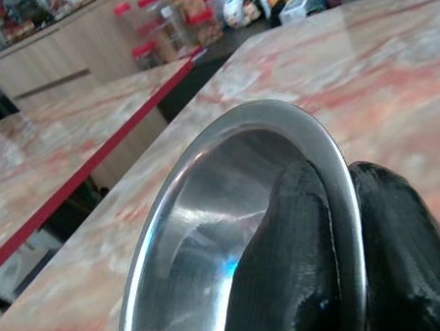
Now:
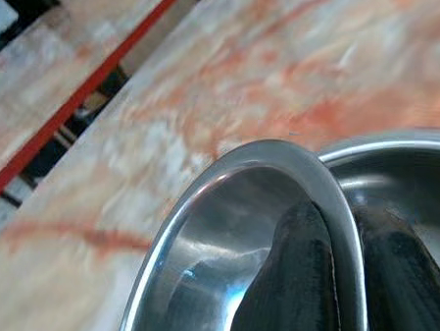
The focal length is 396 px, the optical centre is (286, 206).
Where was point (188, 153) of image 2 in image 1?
hidden
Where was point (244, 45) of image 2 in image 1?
hidden
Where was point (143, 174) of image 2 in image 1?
hidden
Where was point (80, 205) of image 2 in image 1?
[81, 310]
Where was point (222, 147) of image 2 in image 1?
hidden
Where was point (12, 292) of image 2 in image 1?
out of view
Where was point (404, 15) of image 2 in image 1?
[378, 133]
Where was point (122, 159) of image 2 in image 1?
[124, 262]
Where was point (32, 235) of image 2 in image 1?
out of view
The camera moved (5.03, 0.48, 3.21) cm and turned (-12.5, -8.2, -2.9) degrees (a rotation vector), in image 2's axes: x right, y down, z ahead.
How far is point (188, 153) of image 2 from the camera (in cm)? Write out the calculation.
Match in image 1: hidden, so can't triangulate
Depth ≈ 31.3 cm
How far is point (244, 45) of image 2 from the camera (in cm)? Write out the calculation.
Match in image 1: hidden, so can't triangulate
Depth ≈ 38.0 cm
